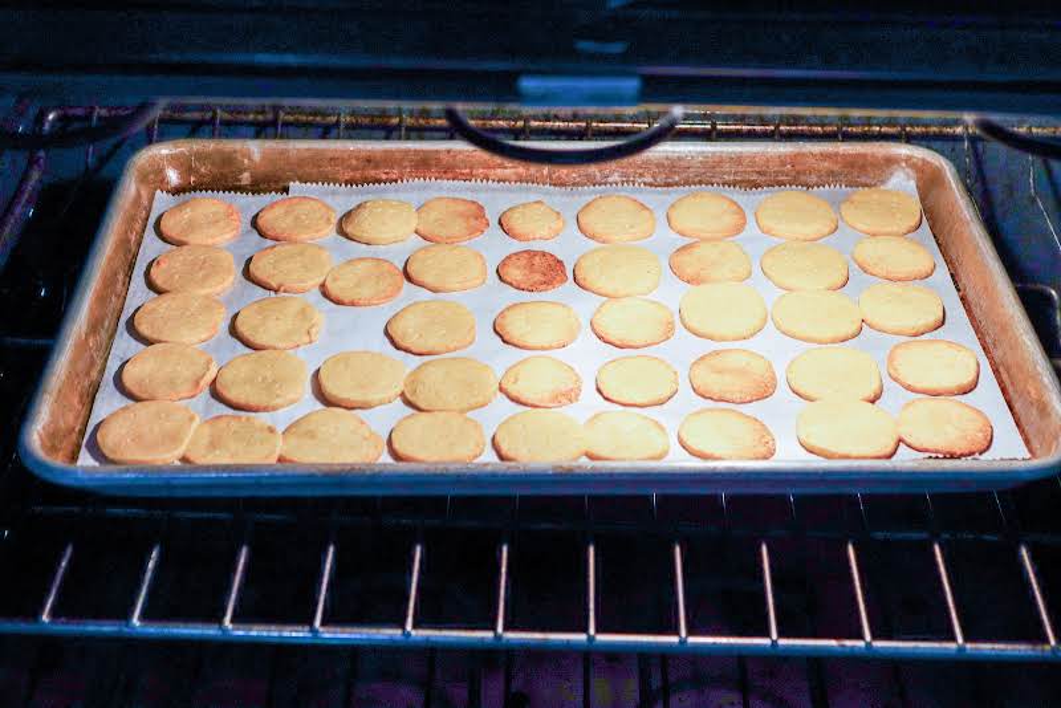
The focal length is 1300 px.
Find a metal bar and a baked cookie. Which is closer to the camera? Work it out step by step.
Metal bar: at (768, 590), depth ≈ 52.0 cm
Baked cookie: at (330, 439), depth ≈ 59.1 cm
Depths: 52.0 < 59.1
Closer: metal bar
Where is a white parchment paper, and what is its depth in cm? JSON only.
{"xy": [569, 293], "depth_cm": 67.3}
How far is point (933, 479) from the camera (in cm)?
54.5
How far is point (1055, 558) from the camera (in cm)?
60.0
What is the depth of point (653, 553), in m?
0.62
